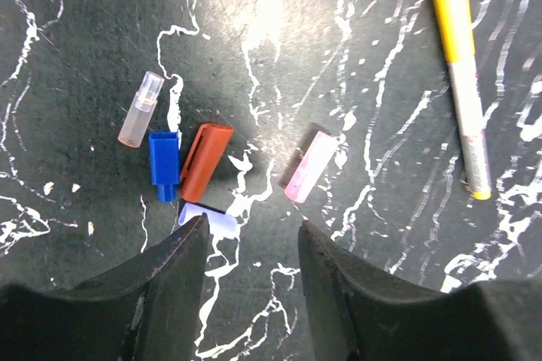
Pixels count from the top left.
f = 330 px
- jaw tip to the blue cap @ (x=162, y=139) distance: 5.5cm
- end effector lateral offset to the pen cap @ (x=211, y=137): 1.9cm to the left
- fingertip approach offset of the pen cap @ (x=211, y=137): 3.1cm
